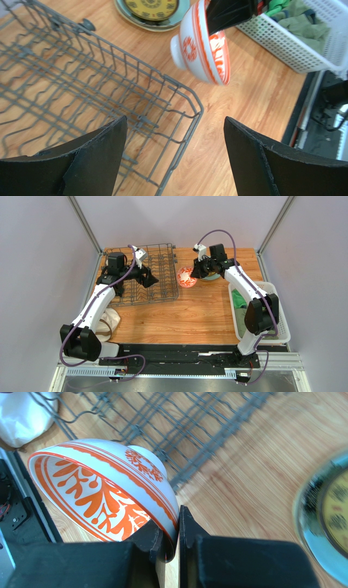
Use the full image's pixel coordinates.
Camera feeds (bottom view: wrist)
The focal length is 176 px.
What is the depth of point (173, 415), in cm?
34.4
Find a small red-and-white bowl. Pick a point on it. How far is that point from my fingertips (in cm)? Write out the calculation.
Where the fingertips would meet: pixel (171, 509), depth ≈ 14.9 cm
Small red-and-white bowl: pixel (102, 485), depth ≈ 16.0 cm
Ahead = object depth - fingertip depth = 16.0 - 14.9 = 1.1 cm
Right of the fingertips ≈ -6.3 cm
Down from the fingertips ≈ -2.0 cm
Total distance = sqrt(ahead^2 + right^2 + down^2) = sqrt(1.1^2 + (-6.3)^2 + (-2.0)^2) = 6.7 cm
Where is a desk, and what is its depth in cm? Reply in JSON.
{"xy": [245, 473], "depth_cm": 29.9}
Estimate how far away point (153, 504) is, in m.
0.090
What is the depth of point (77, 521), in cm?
15.3
